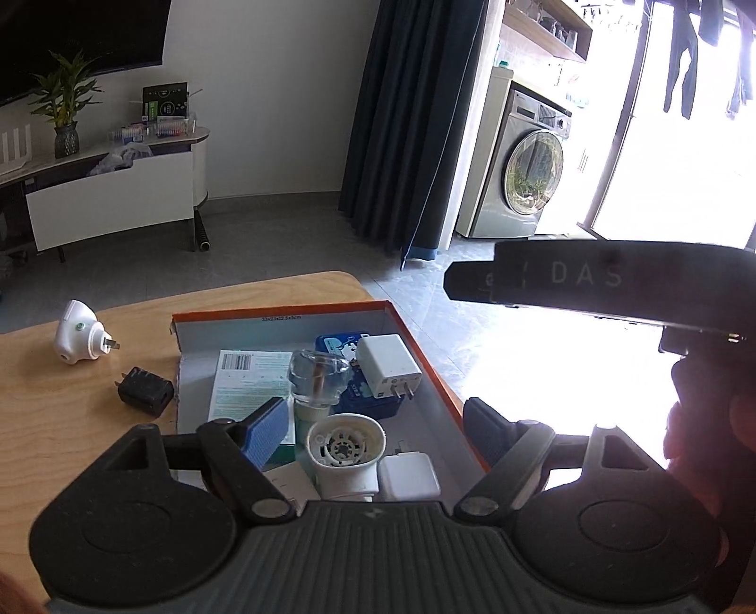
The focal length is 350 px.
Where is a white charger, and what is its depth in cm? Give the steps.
Position in the image: (389, 366)
Opposite edges: (374, 336), (402, 395)
Apparent size = sqrt((402 - 374)**2 + (395 - 336)**2) = 65 px
Actual size ~ 5.5 cm
Distance = focal length * actual size / apparent size = 350 * 5.5 / 65 = 29.6 cm
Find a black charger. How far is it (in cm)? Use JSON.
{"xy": [144, 392], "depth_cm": 25.1}
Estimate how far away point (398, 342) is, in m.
0.30
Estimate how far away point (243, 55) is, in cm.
103.6
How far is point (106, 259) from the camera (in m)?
1.04
